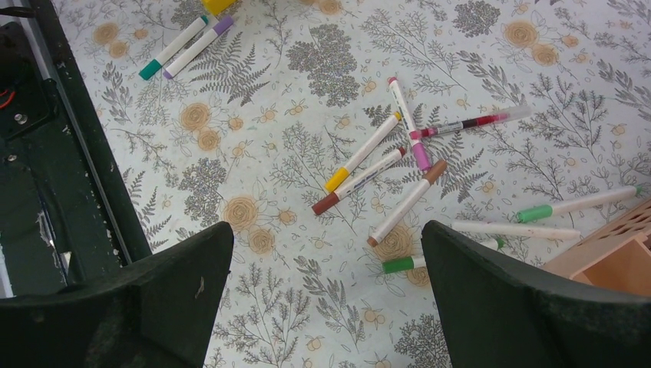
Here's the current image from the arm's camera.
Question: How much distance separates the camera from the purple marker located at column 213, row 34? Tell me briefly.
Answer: 455 mm, roughly.

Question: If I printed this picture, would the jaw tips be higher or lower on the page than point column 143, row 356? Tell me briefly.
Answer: The jaw tips are higher in the picture.

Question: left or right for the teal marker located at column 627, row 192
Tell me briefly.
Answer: From what I can see, right.

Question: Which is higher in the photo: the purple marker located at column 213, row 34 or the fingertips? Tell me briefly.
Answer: In the photo, the purple marker located at column 213, row 34 appears higher than the fingertips.

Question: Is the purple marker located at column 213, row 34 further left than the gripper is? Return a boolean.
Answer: True

